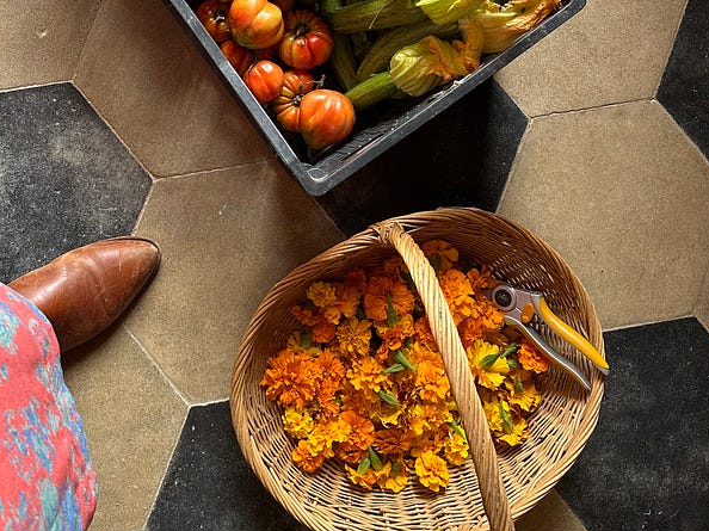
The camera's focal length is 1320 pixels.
1. Camera-to-pruning shears range?
1.35 meters.
2. Can the hand, opened 0.2 meters, get around the brown leather boot at (90,285)?
Yes.
3. camera to the brown leather boot at (90,285) distance pls
1.44 meters.
